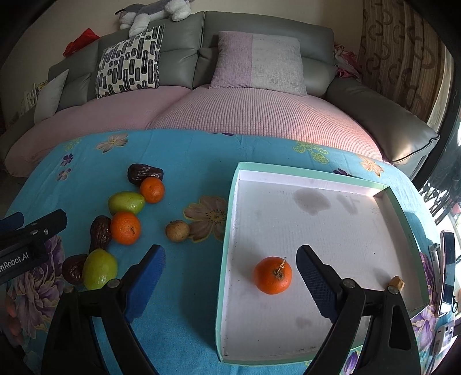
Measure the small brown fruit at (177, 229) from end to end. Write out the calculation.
Actual span: about 2.4 cm
Edges: (177, 220), (177, 242)
Span in pixels = 242 - 220 = 22 px
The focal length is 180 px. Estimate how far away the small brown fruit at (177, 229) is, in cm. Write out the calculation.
Distance from the camera = focal length * actual span / span in pixels = 180 * 2.4 / 22 = 19.6 cm
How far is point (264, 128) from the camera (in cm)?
40.1
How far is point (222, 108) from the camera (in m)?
0.45
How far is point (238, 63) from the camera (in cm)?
56.8
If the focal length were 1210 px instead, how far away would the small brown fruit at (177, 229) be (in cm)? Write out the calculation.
Distance from the camera = focal length * actual span / span in pixels = 1210 * 2.4 / 22 = 132.0 cm
